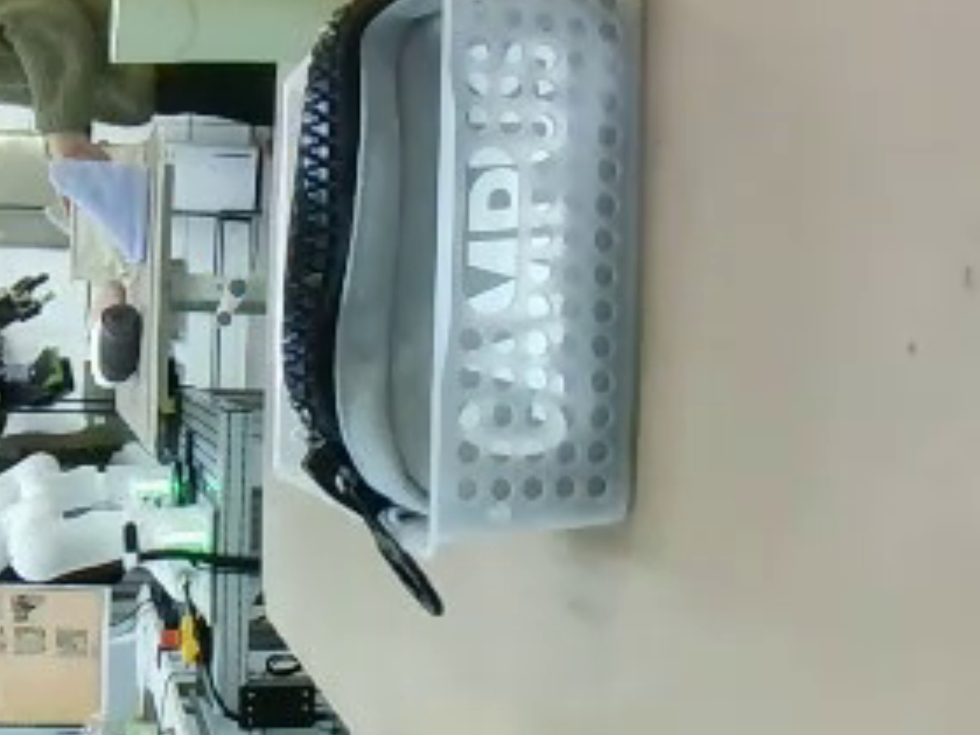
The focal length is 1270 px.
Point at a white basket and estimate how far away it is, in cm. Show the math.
Location: (505, 68)
Edge pixels: (360, 231), (636, 236)
Span in the image = √((636 - 360)² + (236 - 231)²) = 276 px
Physical span ≈ 9.6 cm
Depth = focal length · physical span / span in the image = 1270 · 9.6 / 276 = 44.2 cm
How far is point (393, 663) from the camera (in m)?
0.72
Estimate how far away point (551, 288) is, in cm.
42.5
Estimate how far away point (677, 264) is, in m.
0.40
